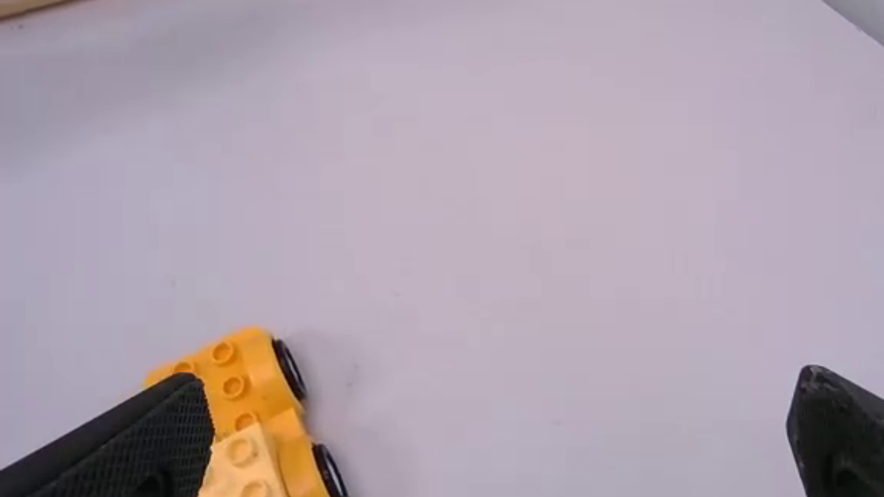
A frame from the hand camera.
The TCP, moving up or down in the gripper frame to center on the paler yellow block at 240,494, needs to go 0.10 m down.
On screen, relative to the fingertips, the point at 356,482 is lower.
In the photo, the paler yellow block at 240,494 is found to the left of the gripper.
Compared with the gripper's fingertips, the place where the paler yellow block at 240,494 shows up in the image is lower.
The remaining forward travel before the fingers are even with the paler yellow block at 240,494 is 0.06 m.
